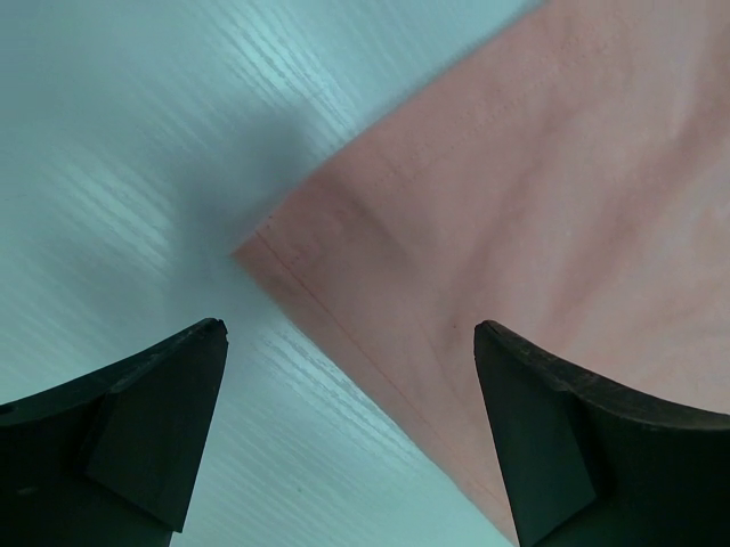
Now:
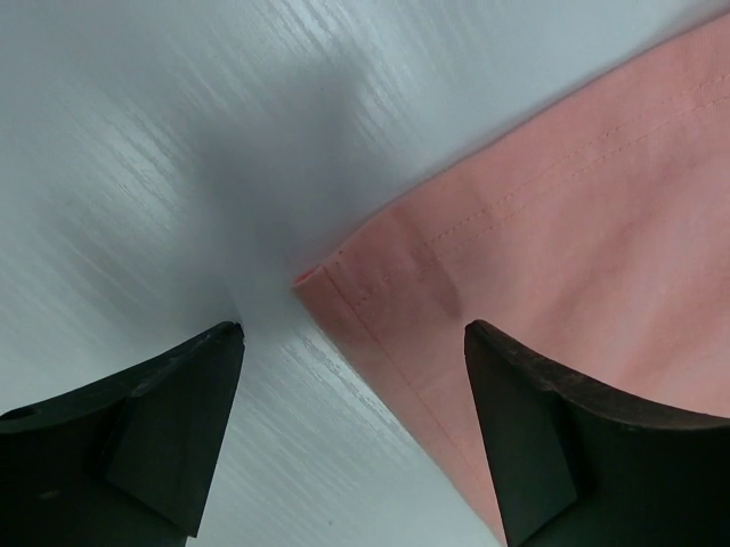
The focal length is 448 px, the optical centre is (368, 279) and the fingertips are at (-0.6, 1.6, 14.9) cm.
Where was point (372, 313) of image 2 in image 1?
[306, 271]
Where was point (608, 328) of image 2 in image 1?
[524, 271]
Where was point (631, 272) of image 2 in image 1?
[535, 217]
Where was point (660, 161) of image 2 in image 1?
[541, 115]
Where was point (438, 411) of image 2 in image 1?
[383, 364]
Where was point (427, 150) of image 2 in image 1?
[338, 122]
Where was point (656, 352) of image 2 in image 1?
[572, 289]
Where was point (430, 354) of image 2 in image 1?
[365, 308]
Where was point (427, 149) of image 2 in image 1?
[338, 120]
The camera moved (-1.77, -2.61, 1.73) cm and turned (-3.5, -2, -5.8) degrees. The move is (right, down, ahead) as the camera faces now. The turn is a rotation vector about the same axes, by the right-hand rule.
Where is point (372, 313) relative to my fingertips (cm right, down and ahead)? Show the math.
Match in image 1: (306, 271)
Lens distortion: small
With the camera's turn undone = (306, 271) rotated by (3.5, 2, 5.8) degrees = (324, 238)
Disparity in y = 238 - 313 = -75 px
Pixels from centre = 238 - 279 = -41 px
Depth = (focal length * move down - pixels from centre * move ahead) / disparity = (448 * (-2.61) - (-41) * 1.73) / (-75) = (-1169.28 - (-70.93)) / (-75) = -1098.35 / (-75) = 14.6 cm
Right of the camera = (x - centre x) * depth / focal length = (372 - 368) * 14.6 / 448 = 0.1 cm
Down from the camera = (y - centre y) * depth / focal length = (313 - 279) * 14.6 / 448 = 1.1 cm
From the fingertips = (right, down, depth) - fingertips = (0.1, 1.1, 14.6) - (-0.6, 1.6, 14.9) = (0.7, -0.5, -0.3) cm
Between the fingers? yes
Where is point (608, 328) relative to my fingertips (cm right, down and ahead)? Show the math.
Match in image 1: (524, 271)
Lens distortion: small
With the camera's turn undone = (524, 271) rotated by (3.5, 2, 5.8) degrees = (543, 260)
Disparity in y = 260 - 328 = -68 px
Pixels from centre = 260 - 279 = -19 px
Depth = (focal length * move down - pixels from centre * move ahead) / disparity = (448 * (-2.61) - (-19) * 1.73) / (-68) = (-1169.28 - (-32.87)) / (-68) = -1136.41 / (-68) = 16.7 cm
Right of the camera = (x - centre x) * depth / focal length = (608 - 368) * 16.7 / 448 = 8.9 cm
Down from the camera = (y - centre y) * depth / focal length = (328 - 279) * 16.7 / 448 = 1.8 cm
From the fingertips = (right, down, depth) - fingertips = (8.9, 1.8, 16.7) - (-0.6, 1.6, 14.9) = (9.5, 0.2, 1.8) cm
Between the fingers? no
